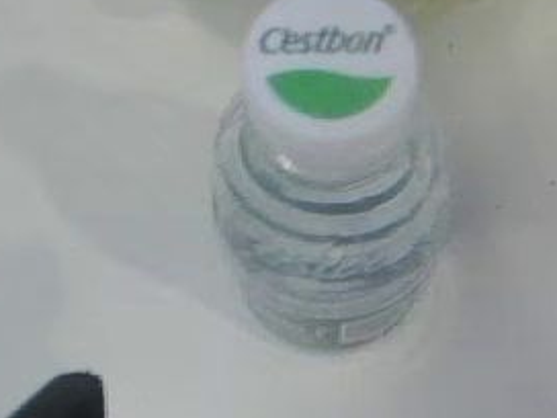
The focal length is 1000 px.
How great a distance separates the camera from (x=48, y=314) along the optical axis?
0.34m

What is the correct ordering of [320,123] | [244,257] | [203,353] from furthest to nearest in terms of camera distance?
[203,353], [244,257], [320,123]

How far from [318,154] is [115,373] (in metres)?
0.18

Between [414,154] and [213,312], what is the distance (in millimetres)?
153

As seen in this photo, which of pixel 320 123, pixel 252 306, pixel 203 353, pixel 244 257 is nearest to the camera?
pixel 320 123

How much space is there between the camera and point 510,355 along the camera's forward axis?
33.3cm

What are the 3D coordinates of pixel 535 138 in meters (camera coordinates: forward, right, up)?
(0.355, 0.092, 0.025)

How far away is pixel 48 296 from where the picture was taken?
1.137 ft

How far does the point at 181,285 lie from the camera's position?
34.5cm

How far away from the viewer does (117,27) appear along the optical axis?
1.232ft

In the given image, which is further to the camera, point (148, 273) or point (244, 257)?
point (148, 273)

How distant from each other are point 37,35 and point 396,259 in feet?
0.67

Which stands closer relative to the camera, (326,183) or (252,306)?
(326,183)

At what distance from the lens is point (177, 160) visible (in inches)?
14.12

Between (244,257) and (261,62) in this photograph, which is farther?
(244,257)

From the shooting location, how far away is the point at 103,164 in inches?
14.16

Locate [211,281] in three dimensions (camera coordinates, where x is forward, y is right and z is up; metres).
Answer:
(0.345, -0.023, -0.025)

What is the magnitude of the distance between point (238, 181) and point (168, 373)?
0.472 ft

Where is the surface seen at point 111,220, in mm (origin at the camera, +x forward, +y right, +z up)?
(353, -58, -4)

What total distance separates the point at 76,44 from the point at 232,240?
166mm

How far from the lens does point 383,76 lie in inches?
6.78

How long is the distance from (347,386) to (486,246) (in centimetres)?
6.8

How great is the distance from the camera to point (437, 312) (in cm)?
33.8
